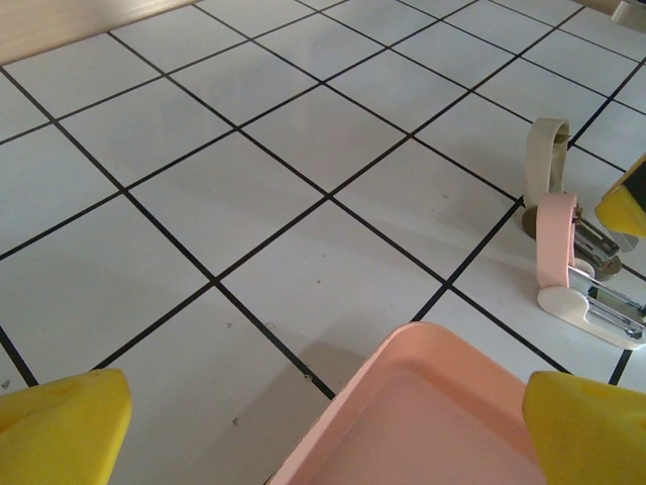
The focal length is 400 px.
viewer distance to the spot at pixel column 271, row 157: 303 mm.
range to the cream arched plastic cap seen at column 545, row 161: 239 mm.
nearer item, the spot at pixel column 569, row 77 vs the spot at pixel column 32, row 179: The spot at pixel column 32, row 179.
